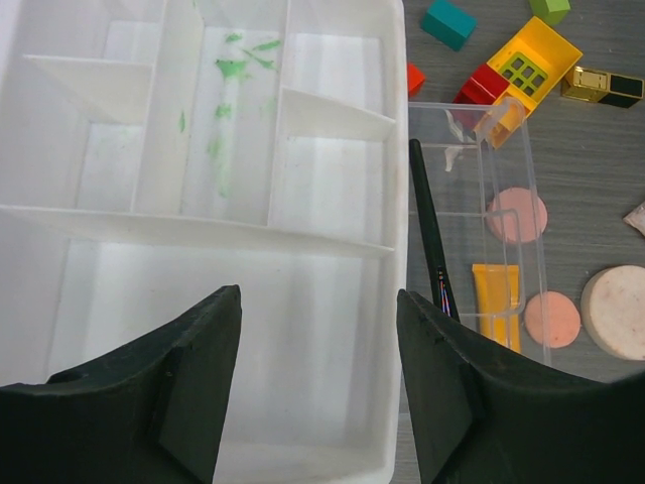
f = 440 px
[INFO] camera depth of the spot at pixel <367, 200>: 21.2cm
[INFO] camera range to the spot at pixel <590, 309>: 40.6cm
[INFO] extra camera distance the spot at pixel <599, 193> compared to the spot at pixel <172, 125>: 23.9cm
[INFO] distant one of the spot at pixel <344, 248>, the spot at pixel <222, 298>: the spot at pixel <344, 248>
